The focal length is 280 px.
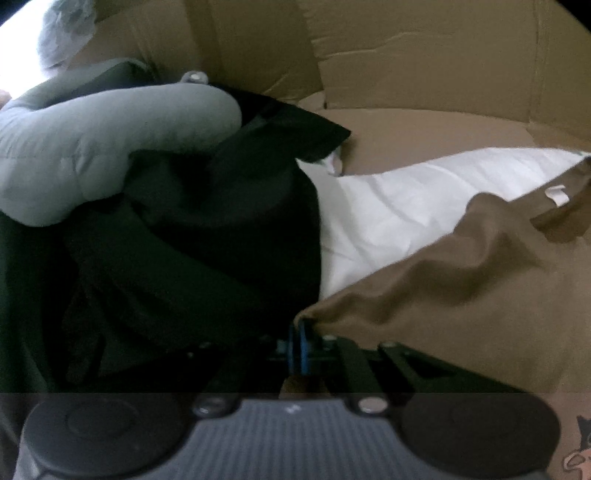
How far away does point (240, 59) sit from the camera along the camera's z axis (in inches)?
10.31

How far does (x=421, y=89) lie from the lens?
262mm

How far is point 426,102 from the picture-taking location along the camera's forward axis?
272mm

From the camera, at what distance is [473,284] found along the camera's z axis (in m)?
0.14

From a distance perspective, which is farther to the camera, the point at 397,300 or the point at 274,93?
the point at 274,93

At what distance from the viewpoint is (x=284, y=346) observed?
0.332 ft

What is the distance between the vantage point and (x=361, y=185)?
196mm

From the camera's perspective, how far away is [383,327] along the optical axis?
139mm

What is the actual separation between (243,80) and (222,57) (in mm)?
44

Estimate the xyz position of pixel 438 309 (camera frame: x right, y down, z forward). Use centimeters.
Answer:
(7.7, 3.3, 13.7)

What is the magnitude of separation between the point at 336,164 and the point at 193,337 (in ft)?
0.63

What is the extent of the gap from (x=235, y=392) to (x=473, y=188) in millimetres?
207

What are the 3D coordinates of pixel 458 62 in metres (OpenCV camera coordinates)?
(0.180, -0.213, 0.217)

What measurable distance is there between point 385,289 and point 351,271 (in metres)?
0.02

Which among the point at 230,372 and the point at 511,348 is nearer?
the point at 230,372

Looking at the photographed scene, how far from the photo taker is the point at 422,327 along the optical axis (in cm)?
13.4

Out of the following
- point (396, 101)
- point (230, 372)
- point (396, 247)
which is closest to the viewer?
point (230, 372)

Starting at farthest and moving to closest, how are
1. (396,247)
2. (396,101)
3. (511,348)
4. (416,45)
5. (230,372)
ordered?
(396,101), (416,45), (396,247), (511,348), (230,372)

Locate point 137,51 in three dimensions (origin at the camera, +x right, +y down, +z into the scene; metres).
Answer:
(-0.186, -0.228, 0.209)

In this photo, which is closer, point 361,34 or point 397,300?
point 397,300

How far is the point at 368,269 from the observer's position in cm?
15.4

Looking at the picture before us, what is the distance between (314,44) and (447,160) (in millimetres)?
199

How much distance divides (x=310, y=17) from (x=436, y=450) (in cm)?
34.3
